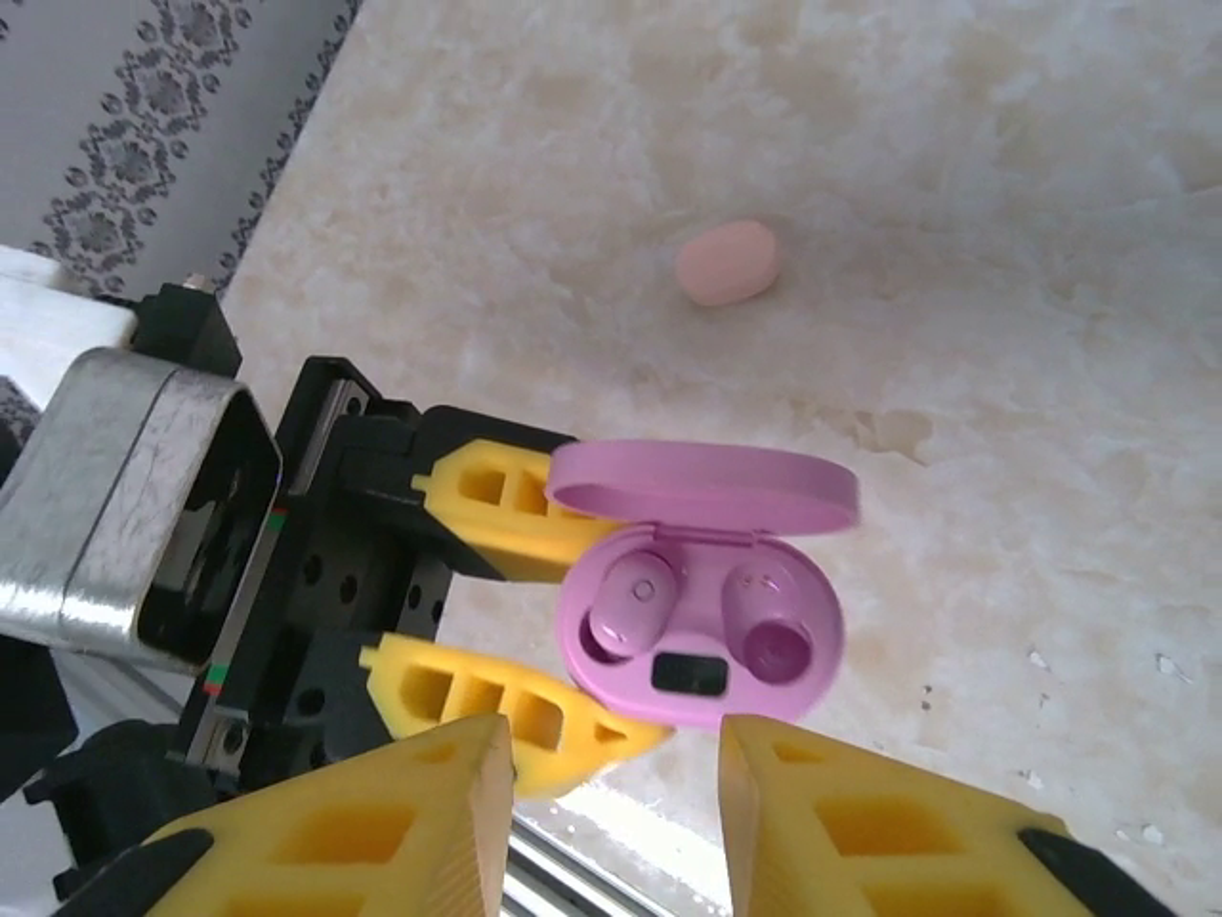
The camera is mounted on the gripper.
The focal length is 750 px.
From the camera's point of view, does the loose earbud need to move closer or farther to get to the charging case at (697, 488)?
Closer.

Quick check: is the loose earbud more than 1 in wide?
Yes.

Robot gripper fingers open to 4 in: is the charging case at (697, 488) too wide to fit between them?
No.

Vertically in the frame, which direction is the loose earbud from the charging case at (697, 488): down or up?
Up.

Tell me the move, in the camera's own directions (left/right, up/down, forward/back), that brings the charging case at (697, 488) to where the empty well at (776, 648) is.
0.7 in to the right, 1.3 in down and 0.8 in forward.

